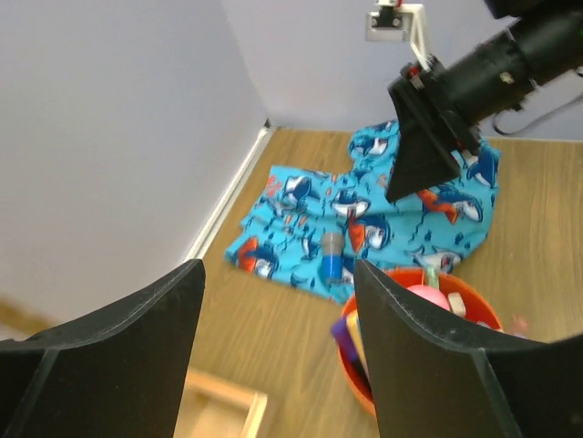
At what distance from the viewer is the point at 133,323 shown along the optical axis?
0.280ft

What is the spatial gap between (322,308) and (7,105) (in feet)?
1.36

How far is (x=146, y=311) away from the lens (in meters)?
0.09

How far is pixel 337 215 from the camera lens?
19.93 inches

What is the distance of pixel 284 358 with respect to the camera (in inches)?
17.61

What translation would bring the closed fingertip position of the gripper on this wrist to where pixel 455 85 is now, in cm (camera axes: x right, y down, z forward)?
(14.1, -13.4, 14.5)

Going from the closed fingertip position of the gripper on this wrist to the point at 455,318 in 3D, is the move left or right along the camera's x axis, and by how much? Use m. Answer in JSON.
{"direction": "right", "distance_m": 0.046}

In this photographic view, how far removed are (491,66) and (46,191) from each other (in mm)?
459

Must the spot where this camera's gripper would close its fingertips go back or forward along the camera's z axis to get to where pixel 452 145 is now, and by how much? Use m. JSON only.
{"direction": "forward", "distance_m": 0.170}

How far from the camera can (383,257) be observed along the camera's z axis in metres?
0.45

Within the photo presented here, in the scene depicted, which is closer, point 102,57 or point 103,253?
point 102,57

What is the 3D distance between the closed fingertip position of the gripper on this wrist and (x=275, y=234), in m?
0.41

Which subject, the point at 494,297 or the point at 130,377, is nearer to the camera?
the point at 130,377

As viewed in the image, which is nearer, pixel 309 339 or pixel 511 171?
pixel 309 339

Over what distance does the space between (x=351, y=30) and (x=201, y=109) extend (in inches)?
10.61

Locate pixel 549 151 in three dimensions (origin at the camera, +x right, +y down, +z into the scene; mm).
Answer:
(372, -104, 513)

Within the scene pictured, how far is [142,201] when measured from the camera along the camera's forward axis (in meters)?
0.51

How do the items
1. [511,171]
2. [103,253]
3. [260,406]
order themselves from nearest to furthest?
1. [260,406]
2. [103,253]
3. [511,171]

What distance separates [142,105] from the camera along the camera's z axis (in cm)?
49.1

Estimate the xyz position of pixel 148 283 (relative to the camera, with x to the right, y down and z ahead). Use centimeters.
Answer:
(-22.2, 9.2, 54.5)

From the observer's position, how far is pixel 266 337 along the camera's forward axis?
0.47 m

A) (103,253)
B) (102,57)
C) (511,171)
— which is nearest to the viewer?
(102,57)

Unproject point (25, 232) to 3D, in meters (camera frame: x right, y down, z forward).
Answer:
(-0.293, 0.010, 0.384)

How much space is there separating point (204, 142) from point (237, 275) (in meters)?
0.23

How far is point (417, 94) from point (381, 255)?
216mm

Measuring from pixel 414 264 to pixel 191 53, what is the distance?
45.4cm

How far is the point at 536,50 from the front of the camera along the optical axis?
0.26m
